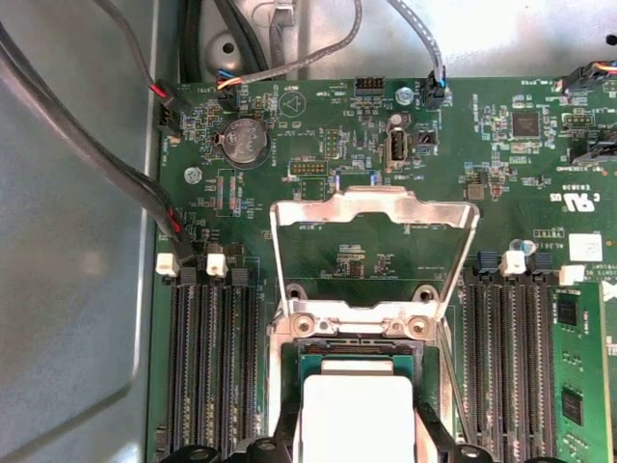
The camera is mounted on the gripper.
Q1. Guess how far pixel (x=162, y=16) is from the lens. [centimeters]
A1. Approximately 17.9 centimeters.

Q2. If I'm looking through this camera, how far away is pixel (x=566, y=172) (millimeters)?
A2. Approximately 163 millimeters.

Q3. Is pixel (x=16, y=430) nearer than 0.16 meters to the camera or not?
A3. Yes.

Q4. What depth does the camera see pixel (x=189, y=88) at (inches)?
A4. Approximately 7.0 inches.

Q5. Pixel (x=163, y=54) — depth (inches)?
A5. Approximately 7.0 inches.

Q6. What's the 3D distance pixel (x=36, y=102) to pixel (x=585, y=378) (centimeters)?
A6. Approximately 18.4 centimeters.

